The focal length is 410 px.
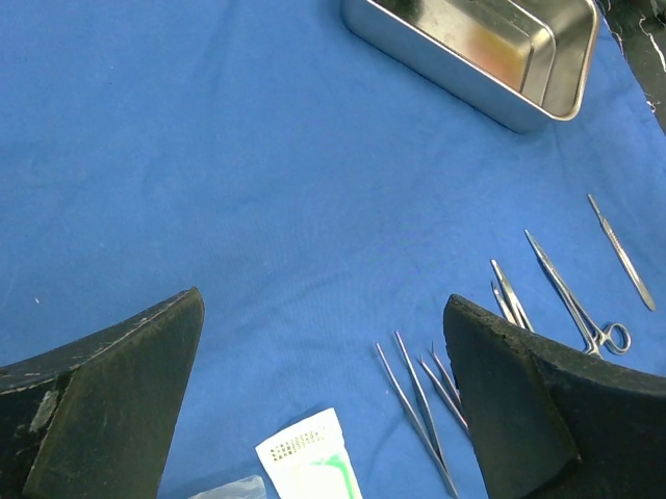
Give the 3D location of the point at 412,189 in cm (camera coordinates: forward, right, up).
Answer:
(34.9, 7.4, 5.3)

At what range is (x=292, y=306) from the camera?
0.982 ft

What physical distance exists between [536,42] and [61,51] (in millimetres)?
439

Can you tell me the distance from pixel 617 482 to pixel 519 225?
350 mm

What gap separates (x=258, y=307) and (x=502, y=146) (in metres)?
0.275

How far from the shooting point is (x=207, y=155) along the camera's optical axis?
29.8 cm

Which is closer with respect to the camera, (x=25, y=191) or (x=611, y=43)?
(x=25, y=191)

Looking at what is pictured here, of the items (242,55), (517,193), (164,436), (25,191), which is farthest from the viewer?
(517,193)

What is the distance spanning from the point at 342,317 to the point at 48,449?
24.9 cm

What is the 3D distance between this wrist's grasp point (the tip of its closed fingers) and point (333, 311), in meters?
0.161

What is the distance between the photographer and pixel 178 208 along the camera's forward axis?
0.285 meters

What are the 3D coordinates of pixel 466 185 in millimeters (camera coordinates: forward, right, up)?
(367, 127, 60)

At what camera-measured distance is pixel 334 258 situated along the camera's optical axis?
1.036ft

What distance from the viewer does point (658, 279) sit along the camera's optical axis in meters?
0.424

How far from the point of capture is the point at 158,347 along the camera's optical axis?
11.2 cm

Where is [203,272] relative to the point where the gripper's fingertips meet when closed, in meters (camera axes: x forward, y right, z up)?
(0.134, -0.083, 0.004)

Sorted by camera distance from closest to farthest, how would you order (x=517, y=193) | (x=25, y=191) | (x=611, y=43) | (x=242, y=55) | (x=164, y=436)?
1. (x=164, y=436)
2. (x=25, y=191)
3. (x=242, y=55)
4. (x=517, y=193)
5. (x=611, y=43)

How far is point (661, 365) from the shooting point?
40.6 cm

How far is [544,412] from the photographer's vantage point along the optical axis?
3.12 inches

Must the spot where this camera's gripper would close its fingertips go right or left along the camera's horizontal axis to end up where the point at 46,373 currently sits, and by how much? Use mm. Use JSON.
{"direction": "left", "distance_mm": 50}

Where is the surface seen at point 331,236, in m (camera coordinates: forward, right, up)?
(0.318, 0.005, 0.012)

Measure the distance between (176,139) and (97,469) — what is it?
0.252m

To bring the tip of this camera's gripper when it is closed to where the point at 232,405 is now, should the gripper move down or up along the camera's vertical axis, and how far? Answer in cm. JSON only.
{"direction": "down", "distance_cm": 8.5}

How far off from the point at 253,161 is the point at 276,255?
7.3 centimetres

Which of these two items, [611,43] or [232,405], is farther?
[611,43]

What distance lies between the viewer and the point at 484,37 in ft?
1.332

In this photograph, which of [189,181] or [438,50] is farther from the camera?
[438,50]
